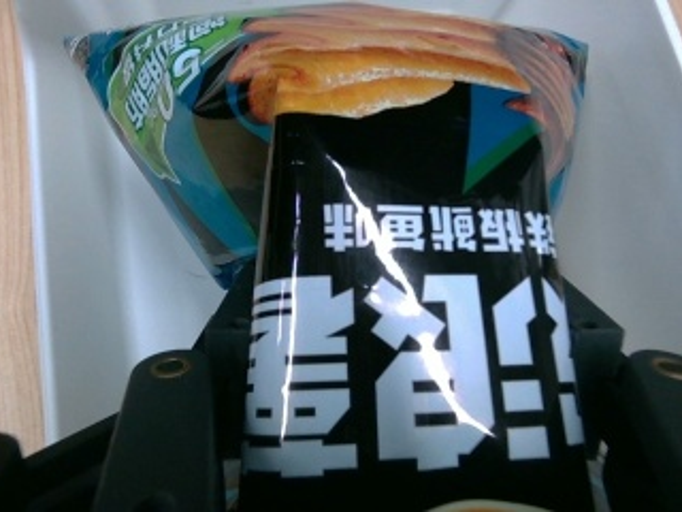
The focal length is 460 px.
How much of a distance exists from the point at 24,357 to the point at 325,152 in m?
0.151

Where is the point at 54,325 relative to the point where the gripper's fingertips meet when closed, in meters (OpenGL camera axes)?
(-0.100, -0.015, -0.032)

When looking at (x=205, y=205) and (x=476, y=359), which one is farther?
(x=205, y=205)

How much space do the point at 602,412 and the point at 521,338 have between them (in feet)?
0.070

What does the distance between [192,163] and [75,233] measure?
100 mm

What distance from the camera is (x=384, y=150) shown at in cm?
7.0

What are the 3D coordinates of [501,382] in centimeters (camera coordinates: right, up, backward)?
(2.3, -1.8, -6.5)

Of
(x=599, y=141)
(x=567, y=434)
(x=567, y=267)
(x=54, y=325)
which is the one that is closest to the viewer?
(x=567, y=434)

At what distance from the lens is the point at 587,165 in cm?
17.9

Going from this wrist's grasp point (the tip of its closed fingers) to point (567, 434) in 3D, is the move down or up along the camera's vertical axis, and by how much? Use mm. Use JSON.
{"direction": "down", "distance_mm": 19}

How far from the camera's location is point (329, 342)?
0.064m

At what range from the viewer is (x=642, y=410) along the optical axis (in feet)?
0.203

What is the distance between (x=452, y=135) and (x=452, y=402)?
4.0 cm

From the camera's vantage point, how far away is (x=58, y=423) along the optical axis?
0.137 metres

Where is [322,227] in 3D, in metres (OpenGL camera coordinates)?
(-0.003, 0.004, -0.068)

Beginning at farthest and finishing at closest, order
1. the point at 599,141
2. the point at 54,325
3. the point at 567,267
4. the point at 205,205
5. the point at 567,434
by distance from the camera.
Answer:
the point at 567,267
the point at 599,141
the point at 54,325
the point at 205,205
the point at 567,434

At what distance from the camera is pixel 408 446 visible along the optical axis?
0.061 metres

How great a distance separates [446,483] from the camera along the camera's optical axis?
0.061m

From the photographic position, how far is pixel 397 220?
69 mm

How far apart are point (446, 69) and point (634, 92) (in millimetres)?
120

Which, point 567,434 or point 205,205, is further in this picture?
point 205,205

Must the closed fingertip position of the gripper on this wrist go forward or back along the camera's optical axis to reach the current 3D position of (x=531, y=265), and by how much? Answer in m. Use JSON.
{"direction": "back", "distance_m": 0.042}

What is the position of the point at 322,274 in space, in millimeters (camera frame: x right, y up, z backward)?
(-3, -3, -67)

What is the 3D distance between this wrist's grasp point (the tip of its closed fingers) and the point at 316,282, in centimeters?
4.8

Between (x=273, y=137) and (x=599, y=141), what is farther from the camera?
(x=599, y=141)

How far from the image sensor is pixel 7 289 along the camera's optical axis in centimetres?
16.7

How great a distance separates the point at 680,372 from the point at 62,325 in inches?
6.30
